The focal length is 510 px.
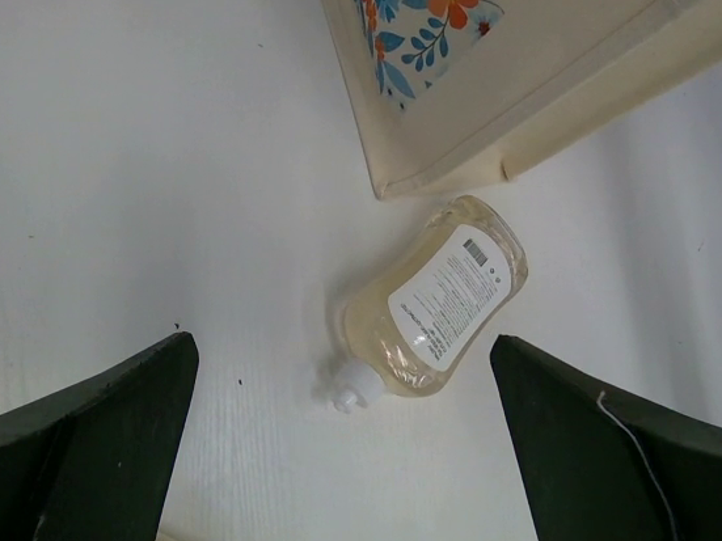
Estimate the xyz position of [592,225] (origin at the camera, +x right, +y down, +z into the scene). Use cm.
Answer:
(23.3, -4.5, 51.6)

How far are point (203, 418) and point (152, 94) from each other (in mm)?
216

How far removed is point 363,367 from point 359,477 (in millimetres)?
86

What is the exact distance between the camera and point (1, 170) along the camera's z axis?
29.3 cm

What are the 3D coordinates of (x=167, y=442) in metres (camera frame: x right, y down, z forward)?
(-0.047, 0.042, 0.122)

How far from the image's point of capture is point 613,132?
0.559 metres

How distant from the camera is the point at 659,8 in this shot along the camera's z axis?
0.223m

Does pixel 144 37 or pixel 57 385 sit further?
pixel 144 37

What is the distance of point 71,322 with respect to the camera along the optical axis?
295 millimetres

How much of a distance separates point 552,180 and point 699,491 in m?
0.475

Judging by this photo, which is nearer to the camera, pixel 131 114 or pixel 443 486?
pixel 131 114

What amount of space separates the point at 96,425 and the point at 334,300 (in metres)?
0.286

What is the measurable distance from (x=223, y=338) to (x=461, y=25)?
0.810 feet

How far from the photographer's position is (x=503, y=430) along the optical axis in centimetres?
42.1

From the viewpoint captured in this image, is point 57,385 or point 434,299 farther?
point 434,299

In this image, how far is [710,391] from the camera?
0.558 meters

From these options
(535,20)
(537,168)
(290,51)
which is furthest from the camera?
(537,168)

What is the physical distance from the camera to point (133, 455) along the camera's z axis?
0.104 metres

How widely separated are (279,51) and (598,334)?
1.258 ft

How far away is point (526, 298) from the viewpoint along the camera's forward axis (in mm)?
457

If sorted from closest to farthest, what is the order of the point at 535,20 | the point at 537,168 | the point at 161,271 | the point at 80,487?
the point at 80,487, the point at 535,20, the point at 161,271, the point at 537,168

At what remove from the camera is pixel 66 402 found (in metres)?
0.091

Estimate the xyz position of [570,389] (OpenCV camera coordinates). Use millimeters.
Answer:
(42, 24, 101)
